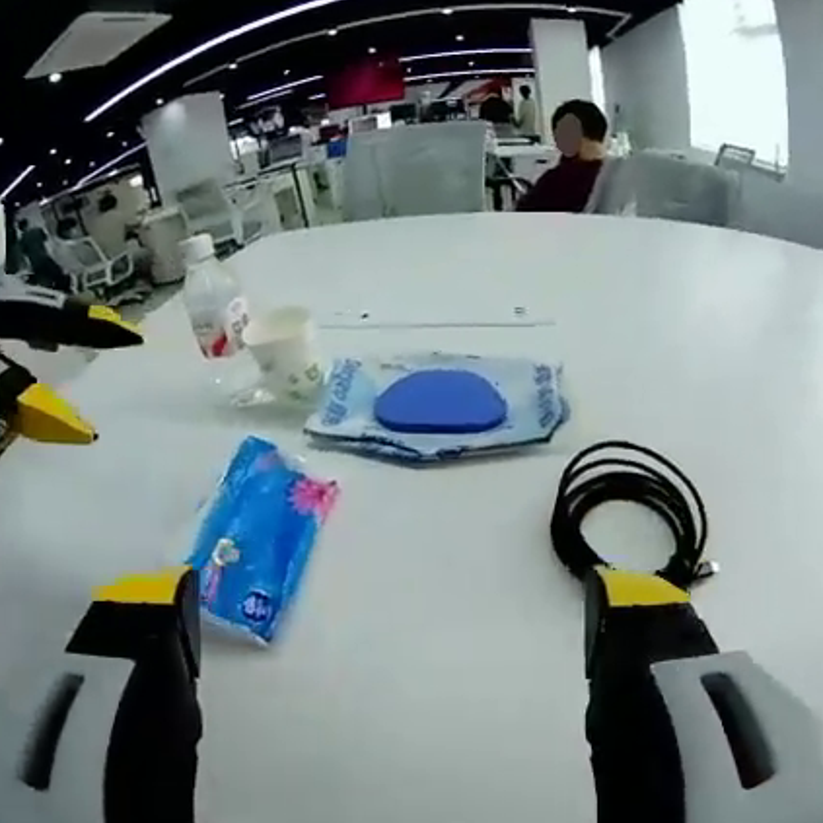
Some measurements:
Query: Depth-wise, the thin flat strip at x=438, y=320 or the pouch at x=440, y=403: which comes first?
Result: pouch
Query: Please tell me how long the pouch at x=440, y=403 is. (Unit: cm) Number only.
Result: 21.4
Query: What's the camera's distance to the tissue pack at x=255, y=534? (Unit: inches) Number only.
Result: 10.2
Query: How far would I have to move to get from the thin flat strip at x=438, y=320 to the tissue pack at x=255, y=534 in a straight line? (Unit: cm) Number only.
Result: 35.6
